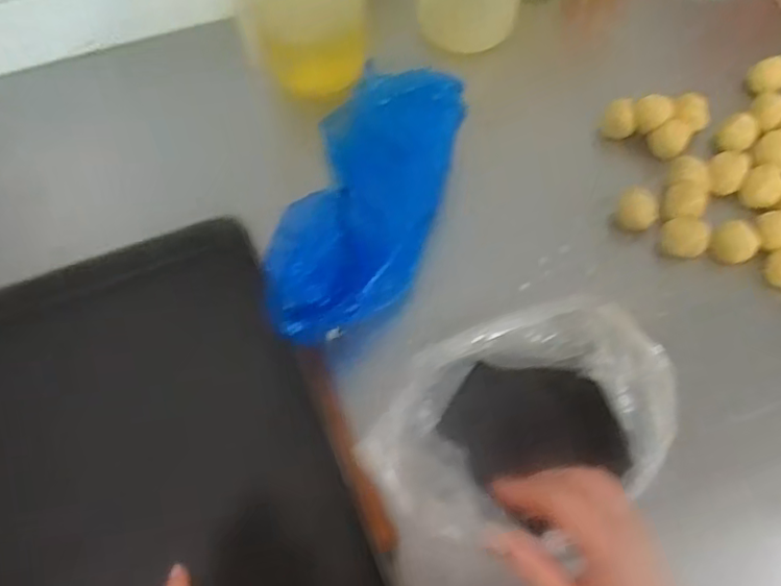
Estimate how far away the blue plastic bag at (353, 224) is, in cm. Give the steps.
Endpoints: (419, 69), (309, 345)
Actual span ≈ 28.9 cm
Span in pixels = √((419 - 309)² + (345 - 69)²) = 297 px
Focal length ≈ 640 px
Distance = focal length · actual span / span in pixels = 640 · 28.9 / 297 = 62.3 cm
